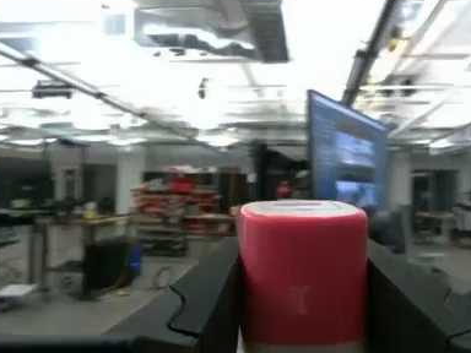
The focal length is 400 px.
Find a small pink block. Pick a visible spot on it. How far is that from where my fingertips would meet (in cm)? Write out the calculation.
Where the fingertips would meet: at (297, 255), depth ≈ 11.0 cm
Small pink block: at (302, 283), depth ≈ 8.6 cm
Forward = object depth − fingertip depth = 8.6 − 11.0 = -2.4 cm
Right of the fingertips ≈ -0.1 cm
Down from the fingertips ≈ 0.2 cm
Distance = √(forward² + right² + down²) = √((-2.4)² + (-0.1)² + 0.2²) = 2.4 cm
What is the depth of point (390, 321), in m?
0.078
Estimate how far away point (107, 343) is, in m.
0.035
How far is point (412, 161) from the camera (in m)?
4.441
